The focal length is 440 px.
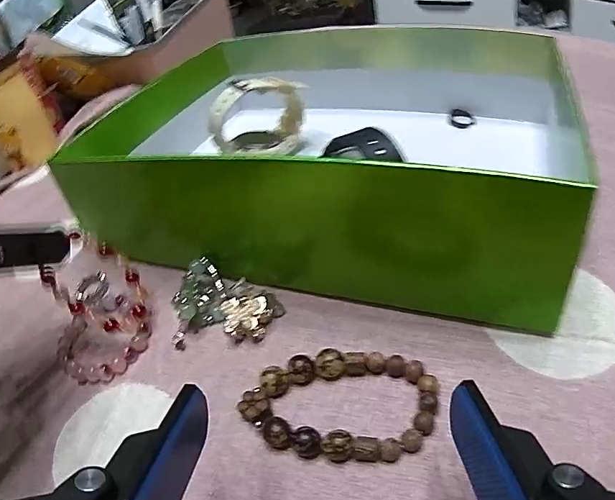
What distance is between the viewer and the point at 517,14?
1.501 metres

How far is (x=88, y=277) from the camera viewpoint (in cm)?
25.2

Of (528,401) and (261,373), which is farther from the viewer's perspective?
(261,373)

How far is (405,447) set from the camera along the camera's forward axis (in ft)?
0.459

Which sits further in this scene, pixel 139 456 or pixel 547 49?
pixel 547 49

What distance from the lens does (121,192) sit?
0.701 ft

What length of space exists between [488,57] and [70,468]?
353mm

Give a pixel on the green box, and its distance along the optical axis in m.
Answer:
(338, 241), 0.177 m

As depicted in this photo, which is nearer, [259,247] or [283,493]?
[283,493]

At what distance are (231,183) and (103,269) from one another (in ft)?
0.436

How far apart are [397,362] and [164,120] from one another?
25.2 cm

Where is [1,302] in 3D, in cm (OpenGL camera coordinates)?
(-21.8, -3.3, -25.8)

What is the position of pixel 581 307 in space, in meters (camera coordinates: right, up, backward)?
(0.123, -0.025, -0.171)

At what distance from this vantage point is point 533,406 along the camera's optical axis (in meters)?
0.143

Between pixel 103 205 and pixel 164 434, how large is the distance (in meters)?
0.174

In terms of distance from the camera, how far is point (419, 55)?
300 millimetres

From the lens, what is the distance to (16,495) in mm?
147

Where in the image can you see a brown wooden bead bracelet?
[342, 406]

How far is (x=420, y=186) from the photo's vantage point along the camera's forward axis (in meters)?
0.144
